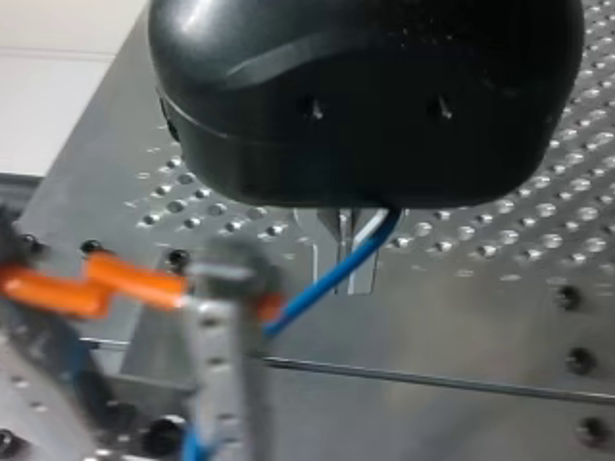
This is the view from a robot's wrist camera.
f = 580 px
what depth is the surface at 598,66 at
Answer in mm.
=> Roughly 373 mm from the viewpoint.
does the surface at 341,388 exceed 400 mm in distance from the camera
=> No.
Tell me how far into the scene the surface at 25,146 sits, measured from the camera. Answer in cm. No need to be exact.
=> It's roughly 136 cm from the lens.
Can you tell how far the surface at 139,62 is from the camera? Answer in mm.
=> 370 mm from the camera.
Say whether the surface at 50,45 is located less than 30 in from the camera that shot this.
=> No.
